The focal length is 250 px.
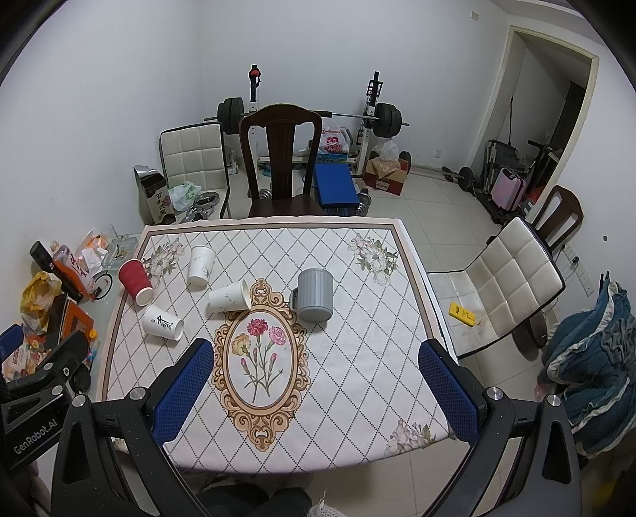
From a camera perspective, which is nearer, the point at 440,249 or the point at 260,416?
the point at 260,416

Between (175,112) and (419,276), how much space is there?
1731mm

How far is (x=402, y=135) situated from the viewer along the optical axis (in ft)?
7.164

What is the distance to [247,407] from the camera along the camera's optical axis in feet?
1.412

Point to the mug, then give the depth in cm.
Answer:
(315, 293), 52.3 cm

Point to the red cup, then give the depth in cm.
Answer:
[136, 281], 51.0 cm

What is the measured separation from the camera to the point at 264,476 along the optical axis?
1.143 feet

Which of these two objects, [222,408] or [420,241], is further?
[420,241]

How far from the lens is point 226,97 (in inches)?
65.17

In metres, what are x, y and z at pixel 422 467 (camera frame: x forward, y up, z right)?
(0.831, -0.977, 0.528)

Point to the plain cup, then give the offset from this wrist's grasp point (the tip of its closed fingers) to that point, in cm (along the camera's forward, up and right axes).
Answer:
(229, 296), offset (38.9, -2.3, -19.2)

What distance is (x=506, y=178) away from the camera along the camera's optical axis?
75.31 inches

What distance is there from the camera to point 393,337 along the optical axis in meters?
0.553

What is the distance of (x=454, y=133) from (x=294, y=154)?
183.1cm

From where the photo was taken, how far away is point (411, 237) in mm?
1832

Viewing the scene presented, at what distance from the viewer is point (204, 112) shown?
170.8cm

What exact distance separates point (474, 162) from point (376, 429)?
10.379 feet

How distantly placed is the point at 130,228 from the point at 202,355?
1221mm

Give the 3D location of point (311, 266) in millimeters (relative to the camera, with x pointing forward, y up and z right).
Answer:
(664, 11, -12)

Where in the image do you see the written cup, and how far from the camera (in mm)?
(163, 323), 463 mm
